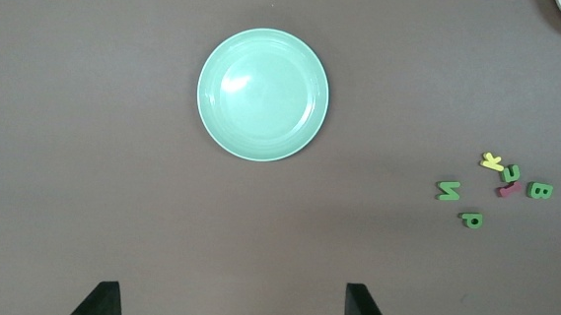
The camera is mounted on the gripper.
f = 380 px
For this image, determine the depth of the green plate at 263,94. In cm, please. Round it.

60

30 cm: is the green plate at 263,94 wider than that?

no

